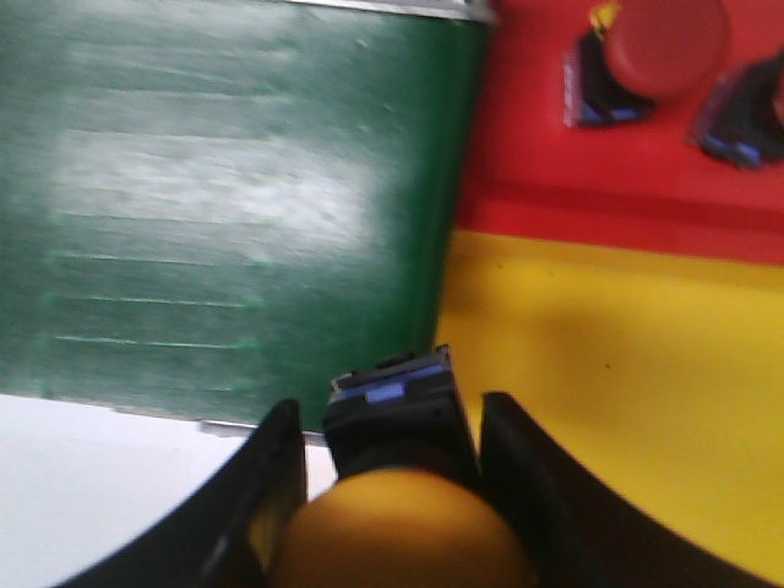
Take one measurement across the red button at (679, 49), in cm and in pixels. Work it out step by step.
Real size ≈ 3.6 cm
Edge pixels: (605, 49), (727, 49)
Size in pixels = 727 - 605 = 122 px
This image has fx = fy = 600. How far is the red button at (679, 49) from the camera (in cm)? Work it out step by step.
Depth = focal length * real size / size in pixels = 600 * 3.6 / 122 = 17.7 cm
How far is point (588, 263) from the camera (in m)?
0.271
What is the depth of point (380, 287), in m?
0.201
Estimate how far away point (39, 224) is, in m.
0.206
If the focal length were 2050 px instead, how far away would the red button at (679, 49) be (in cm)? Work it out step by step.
Depth = focal length * real size / size in pixels = 2050 * 3.6 / 122 = 60.5 cm
